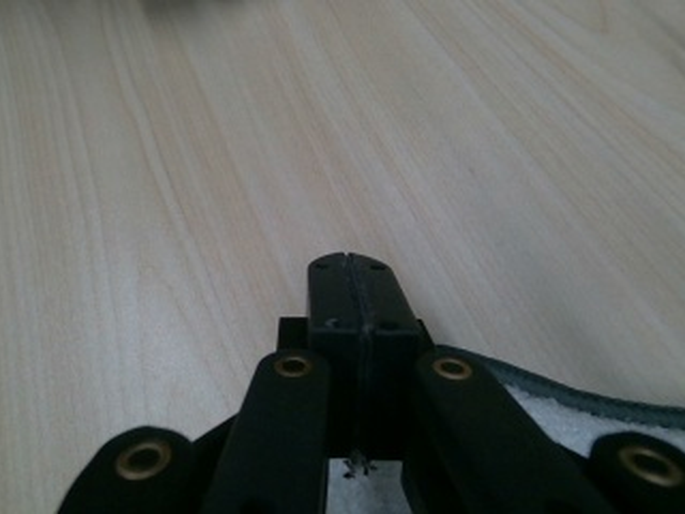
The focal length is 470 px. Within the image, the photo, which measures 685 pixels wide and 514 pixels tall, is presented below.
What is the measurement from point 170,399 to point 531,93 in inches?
5.57

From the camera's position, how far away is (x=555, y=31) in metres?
0.16

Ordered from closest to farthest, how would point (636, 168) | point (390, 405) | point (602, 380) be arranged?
1. point (390, 405)
2. point (602, 380)
3. point (636, 168)

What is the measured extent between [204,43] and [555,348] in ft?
0.52

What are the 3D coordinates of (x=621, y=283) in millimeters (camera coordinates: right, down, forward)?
(71, 7, 125)

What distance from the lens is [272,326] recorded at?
12.5 centimetres

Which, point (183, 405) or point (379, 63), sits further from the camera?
point (379, 63)

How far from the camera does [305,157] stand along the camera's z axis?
148 mm

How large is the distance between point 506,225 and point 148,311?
0.10m

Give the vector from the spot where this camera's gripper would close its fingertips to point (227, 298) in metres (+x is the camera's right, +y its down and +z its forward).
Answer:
(-0.031, 0.005, 0.017)

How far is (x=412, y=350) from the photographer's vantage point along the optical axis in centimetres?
7.5

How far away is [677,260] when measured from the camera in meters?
0.13

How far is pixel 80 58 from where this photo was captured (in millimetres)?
177

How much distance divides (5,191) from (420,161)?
14.1 centimetres

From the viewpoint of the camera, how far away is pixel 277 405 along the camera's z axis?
6.1cm

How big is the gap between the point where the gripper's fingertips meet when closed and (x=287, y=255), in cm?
2.6

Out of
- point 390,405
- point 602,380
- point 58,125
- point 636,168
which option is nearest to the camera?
point 390,405

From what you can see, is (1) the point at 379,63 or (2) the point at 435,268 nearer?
(2) the point at 435,268

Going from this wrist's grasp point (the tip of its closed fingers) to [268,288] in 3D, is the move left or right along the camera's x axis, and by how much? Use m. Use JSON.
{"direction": "left", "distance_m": 0.019}

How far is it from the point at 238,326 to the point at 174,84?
0.10 m

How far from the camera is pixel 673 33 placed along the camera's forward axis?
15.9cm

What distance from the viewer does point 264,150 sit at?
0.15 metres

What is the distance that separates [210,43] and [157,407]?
134 mm

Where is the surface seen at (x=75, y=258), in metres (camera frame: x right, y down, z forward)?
(-0.084, 0.000, 0.138)

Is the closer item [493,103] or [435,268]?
[435,268]

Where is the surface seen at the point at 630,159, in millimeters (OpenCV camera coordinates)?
(82, -28, 140)

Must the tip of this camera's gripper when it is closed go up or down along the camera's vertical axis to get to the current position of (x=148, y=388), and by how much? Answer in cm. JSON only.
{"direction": "down", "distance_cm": 2.9}
